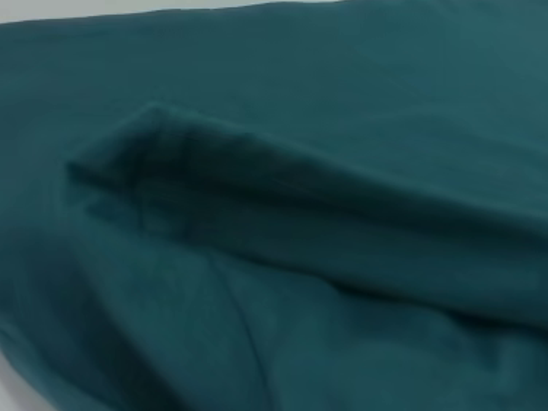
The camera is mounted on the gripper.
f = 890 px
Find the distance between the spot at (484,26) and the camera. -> approx. 583 millimeters
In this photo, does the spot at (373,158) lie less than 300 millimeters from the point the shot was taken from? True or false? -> false
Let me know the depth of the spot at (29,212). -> approx. 343 millimeters
